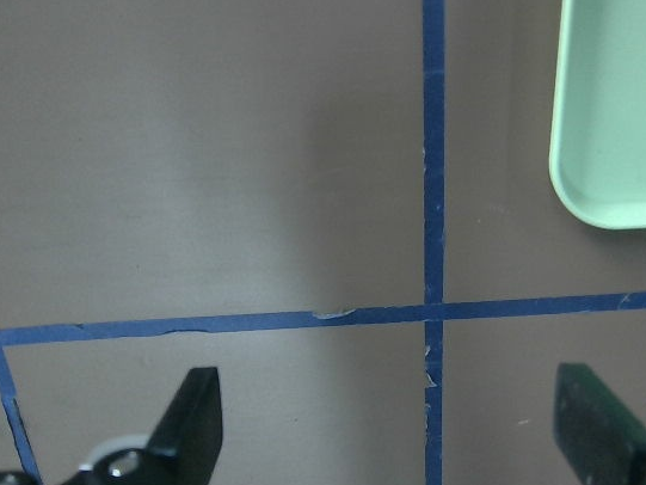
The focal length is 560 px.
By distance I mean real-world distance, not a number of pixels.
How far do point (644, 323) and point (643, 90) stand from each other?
0.122 meters

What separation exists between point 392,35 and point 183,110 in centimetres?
10.1

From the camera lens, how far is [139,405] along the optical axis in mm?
318

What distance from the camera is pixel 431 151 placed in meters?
0.263

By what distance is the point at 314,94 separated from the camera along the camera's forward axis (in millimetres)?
256

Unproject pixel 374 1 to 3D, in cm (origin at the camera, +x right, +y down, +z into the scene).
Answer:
(2.2, -10.5, 24.2)

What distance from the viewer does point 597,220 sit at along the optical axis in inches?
10.14

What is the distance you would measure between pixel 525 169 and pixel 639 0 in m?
0.085

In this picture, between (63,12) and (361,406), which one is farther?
(361,406)

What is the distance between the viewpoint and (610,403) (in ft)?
0.384

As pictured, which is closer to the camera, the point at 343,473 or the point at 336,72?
the point at 336,72

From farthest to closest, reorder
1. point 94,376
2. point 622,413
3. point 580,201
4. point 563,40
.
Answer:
point 94,376, point 580,201, point 563,40, point 622,413

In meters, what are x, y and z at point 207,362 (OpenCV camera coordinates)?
(-0.063, 0.065, 0.307)

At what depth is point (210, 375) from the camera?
137 mm

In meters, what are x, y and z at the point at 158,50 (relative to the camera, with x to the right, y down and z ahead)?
(-0.073, -0.086, 0.253)

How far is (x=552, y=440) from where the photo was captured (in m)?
0.317

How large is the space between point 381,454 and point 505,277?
12.8cm

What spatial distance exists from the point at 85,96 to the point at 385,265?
0.163m

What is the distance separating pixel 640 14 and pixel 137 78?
22.5 cm

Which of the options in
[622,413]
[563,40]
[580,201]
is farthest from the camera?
[580,201]

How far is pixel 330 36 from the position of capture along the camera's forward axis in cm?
24.7

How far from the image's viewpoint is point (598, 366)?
0.300 meters

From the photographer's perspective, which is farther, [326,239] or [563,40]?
[326,239]
